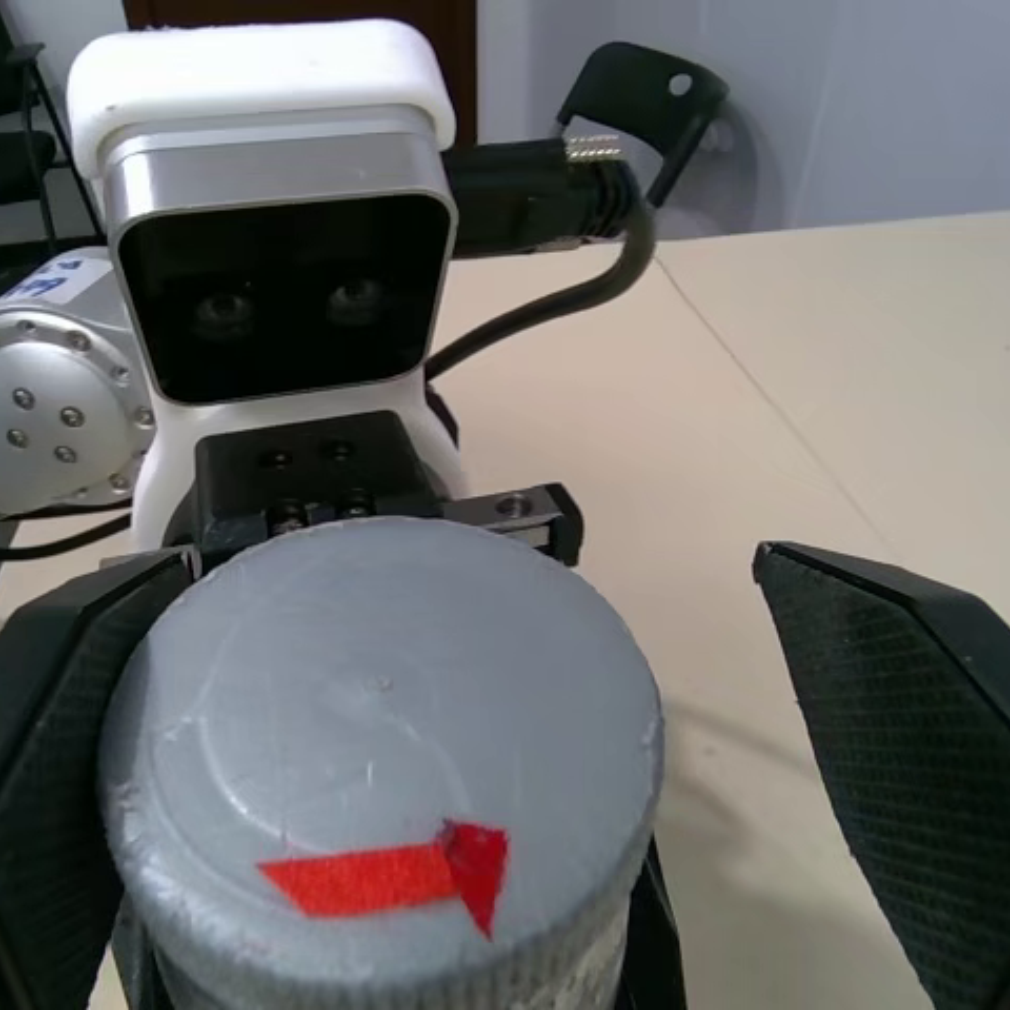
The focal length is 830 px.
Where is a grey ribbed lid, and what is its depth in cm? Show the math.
Position in the image: (373, 682)
Endpoints: (102, 763), (659, 763)
Size in the image = 659 - 102 = 557 px
Physical size ≈ 4.4 cm
Distance from the camera = focal length × physical size / size in the image = 830 × 4.4 / 557 = 6.6 cm
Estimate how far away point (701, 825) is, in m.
0.27
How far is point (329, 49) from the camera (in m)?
0.10
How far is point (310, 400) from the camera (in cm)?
14.0
